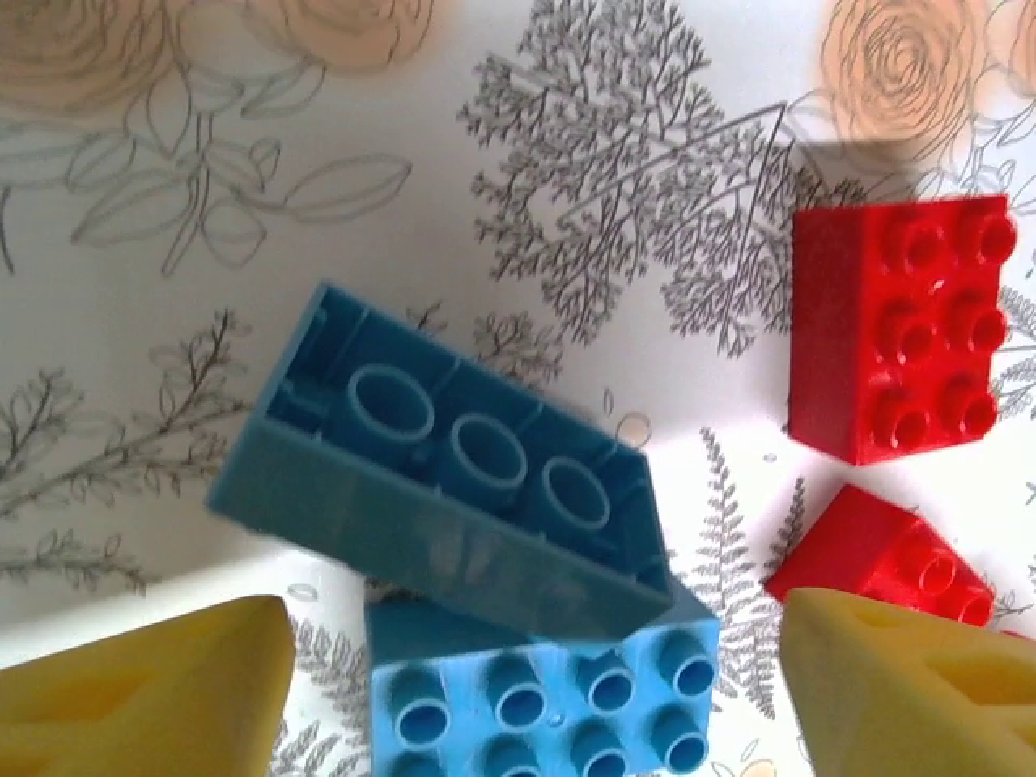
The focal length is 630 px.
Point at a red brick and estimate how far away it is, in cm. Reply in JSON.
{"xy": [907, 332], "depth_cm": 11.2}
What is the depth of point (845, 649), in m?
0.073
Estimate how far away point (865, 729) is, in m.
0.070
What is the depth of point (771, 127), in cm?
11.8
